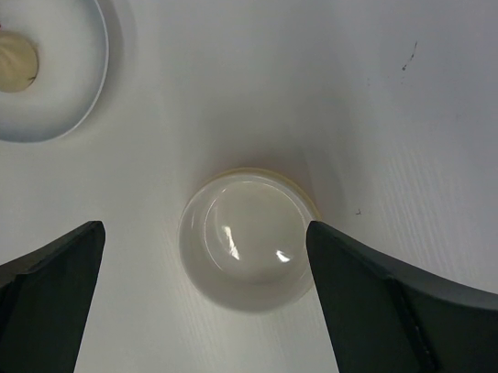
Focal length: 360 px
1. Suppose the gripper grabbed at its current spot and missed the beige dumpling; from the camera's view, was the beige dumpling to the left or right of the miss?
left
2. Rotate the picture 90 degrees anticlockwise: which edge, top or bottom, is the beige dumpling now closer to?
bottom
